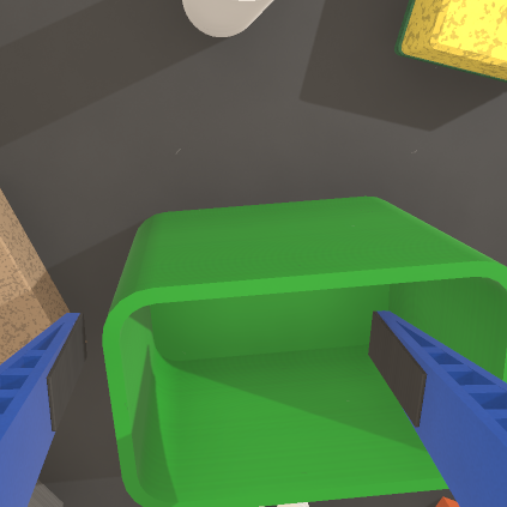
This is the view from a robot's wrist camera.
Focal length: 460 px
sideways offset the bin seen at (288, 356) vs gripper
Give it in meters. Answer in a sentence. To line the gripper up with the bin seen at (288, 356), it needs to move 0.037 m to the right.
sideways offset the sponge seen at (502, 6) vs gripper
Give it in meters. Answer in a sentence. To line the gripper up with the sponge seen at (502, 6), it needs to move 0.105 m to the right.
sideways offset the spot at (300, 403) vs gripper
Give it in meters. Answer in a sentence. To line the gripper up with the spot at (300, 403), it needs to move 0.035 m to the right.
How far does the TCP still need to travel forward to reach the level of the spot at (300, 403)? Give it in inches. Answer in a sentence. The forward offset of the spot at (300, 403) from the gripper's fingertips along the approach axis is 1.5 in.
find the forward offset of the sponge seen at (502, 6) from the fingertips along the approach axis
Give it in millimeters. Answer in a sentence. Projected onto the approach axis, the distance from the fingertips to the sponge seen at (502, 6) comes to 51 mm.
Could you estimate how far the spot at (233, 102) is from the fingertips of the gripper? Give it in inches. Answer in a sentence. The gap from the gripper tips to the spot at (233, 102) is around 4.3 in.
